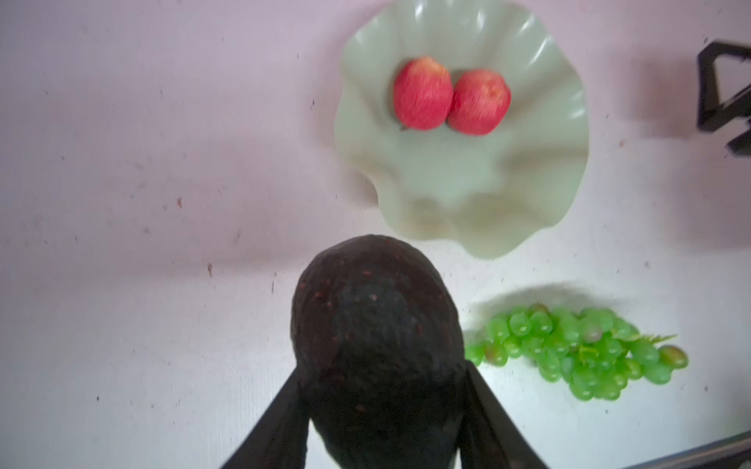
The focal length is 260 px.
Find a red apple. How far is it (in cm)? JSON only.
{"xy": [423, 92], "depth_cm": 22.9}
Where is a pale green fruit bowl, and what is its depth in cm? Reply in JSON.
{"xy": [478, 191], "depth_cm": 27.3}
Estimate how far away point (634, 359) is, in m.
0.233
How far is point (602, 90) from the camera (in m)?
0.329
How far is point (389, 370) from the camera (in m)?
0.070
